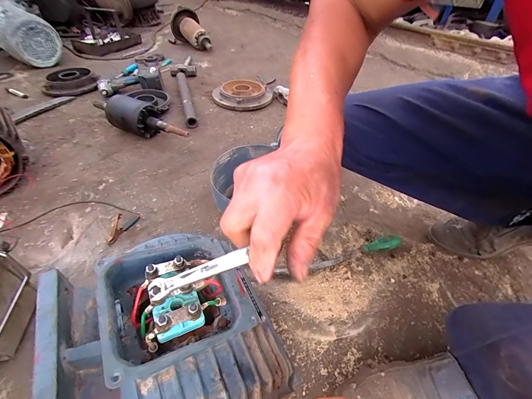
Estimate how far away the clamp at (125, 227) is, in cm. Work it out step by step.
Edge pixels: (107, 243), (139, 215)
Actual size ≈ 9.2 cm
Size in the image = sqrt((139 - 107)^2 + (243 - 215)^2) = 43 px
Focal length ≈ 260 px
Depth = focal length * actual size / size in the image = 260 * 9.2 / 43 = 55.6 cm
